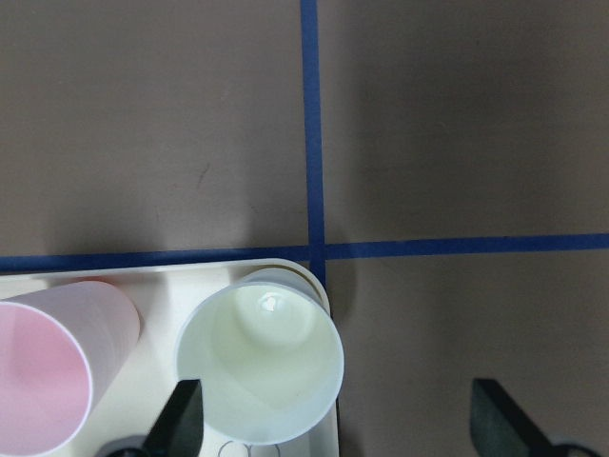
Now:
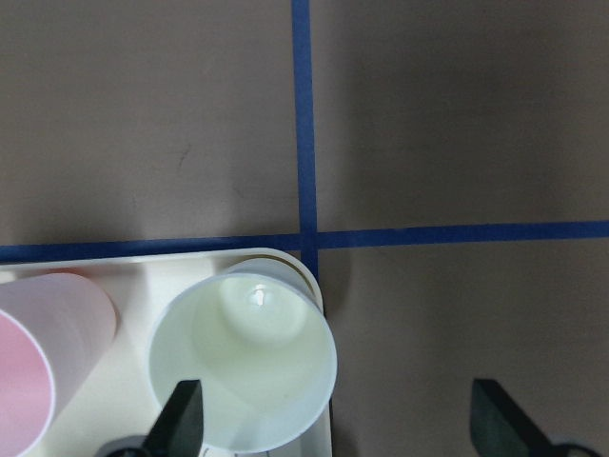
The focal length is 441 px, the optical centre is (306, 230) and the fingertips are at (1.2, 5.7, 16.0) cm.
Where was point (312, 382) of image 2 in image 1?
[320, 382]
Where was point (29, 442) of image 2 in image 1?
[65, 436]
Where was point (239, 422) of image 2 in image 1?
[255, 417]
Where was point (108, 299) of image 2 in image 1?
[132, 305]
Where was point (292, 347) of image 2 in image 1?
[302, 350]
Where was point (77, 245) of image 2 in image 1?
[104, 255]
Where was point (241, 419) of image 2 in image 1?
[257, 414]
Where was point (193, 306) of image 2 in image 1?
[213, 312]
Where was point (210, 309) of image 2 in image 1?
[228, 316]
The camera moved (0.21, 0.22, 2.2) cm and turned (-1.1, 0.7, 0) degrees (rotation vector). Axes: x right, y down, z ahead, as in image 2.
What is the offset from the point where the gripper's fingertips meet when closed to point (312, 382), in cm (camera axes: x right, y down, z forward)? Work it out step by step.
In image 1: (320, 382)
Lens distortion: small
Without the rotation = (320, 382) rotated by (1.1, -0.7, 0) degrees = (315, 373)
Disparity in y = 373 − 382 = -9 px, too small to triangulate
Depth ≈ 21.0 cm
Right of the camera = (x − centre x) × depth ÷ focal length = (312 − 306) × 21.0 ÷ 441 = 0.3 cm
Down from the camera = (y − centre y) × depth ÷ focal length = (382 − 230) × 21.0 ÷ 441 = 7.2 cm
Offset = (right, down, depth) − fingertips = (0.3, 7.2, 21.0) − (1.2, 5.7, 16.0) = (-0.9, 1.5, 5.0) cm
Between the fingers? no
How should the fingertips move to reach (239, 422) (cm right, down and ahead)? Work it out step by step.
In image 1: (255, 417)
Lens distortion: small
Without the rotation = (255, 417) rotated by (1.1, -0.7, 0) degrees = (250, 407)
Disparity in y = 407 − 422 = -15 px
Pixels from centre = 407 − 230 = 177 px
Depth = (focal length × move down − pixels from centre × move ahead) ÷ disparity = (441 × 0.22 − 177 × 2.2) ÷ (-15) = (97.02 − 389.4) ÷ (-15) = -292.38 ÷ (-15) = 19.5 cm
Right of the camera = (x − centre x) × depth ÷ focal length = (239 − 306) × 19.5 ÷ 441 = -3.0 cm
Down from the camera = (y − centre y) × depth ÷ focal length = (422 − 230) × 19.5 ÷ 441 = 8.5 cm
Offset = (right, down, depth) − fingertips = (-3.0, 8.5, 19.5) − (1.2, 5.7, 16.0) = (-4.2, 2.8, 3.5) cm
Between the fingers? no
